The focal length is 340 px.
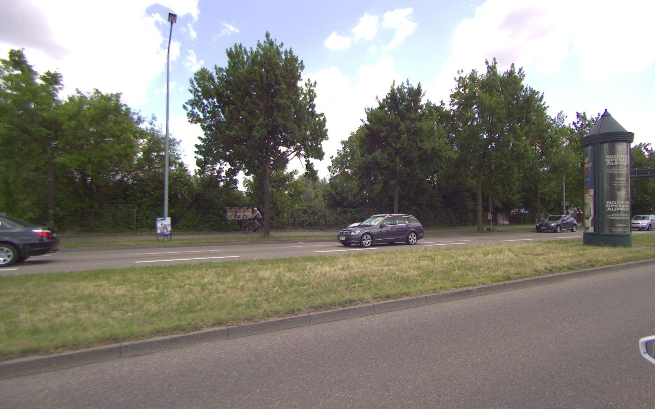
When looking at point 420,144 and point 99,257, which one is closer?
point 99,257

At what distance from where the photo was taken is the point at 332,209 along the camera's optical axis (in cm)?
3118

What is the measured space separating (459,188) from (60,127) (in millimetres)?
34438

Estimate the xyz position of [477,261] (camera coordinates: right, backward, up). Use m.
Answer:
(3.42, -7.82, -1.22)

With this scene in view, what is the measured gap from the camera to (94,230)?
20.0 m

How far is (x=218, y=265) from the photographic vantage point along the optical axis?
7.29 meters

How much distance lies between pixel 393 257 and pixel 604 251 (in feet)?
21.0

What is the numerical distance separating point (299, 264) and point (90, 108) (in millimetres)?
12207

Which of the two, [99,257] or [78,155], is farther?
[78,155]

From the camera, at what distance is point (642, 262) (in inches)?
367

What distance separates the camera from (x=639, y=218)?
31935 millimetres

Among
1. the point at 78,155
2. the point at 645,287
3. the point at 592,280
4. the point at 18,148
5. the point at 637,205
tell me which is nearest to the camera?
the point at 645,287

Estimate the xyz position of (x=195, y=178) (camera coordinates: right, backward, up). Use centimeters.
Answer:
(-981, -2446, 197)

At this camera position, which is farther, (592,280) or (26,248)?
(26,248)

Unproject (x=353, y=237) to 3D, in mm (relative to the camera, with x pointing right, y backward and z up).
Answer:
(1086, -15521, -1347)

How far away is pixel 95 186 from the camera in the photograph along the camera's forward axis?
801 inches

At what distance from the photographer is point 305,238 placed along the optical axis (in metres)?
19.6

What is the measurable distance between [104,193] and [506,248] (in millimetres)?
22151

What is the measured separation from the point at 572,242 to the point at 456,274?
947 centimetres

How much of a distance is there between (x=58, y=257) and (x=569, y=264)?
14.5 metres

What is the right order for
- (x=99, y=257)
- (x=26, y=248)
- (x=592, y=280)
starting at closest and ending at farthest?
1. (x=592, y=280)
2. (x=26, y=248)
3. (x=99, y=257)

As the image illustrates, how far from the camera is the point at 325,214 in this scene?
28.1 meters

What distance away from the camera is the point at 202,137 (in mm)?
19819
